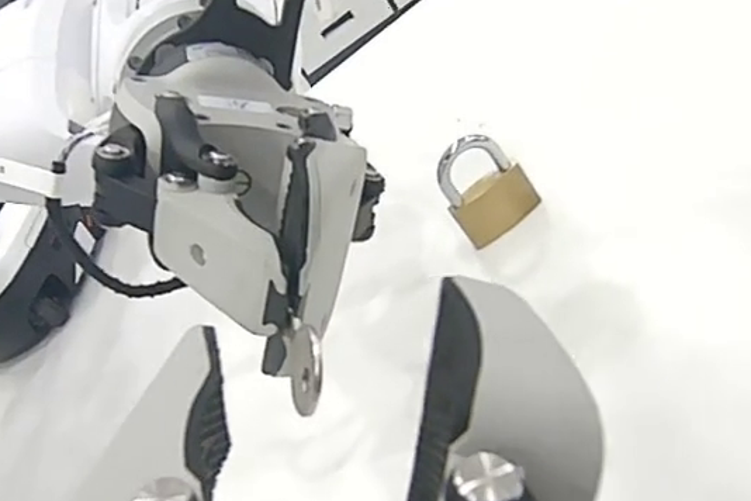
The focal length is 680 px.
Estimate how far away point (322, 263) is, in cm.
17.9
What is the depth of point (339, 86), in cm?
61.3
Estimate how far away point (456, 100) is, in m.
0.478
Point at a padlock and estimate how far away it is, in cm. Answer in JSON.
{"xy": [498, 199], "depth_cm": 36.6}
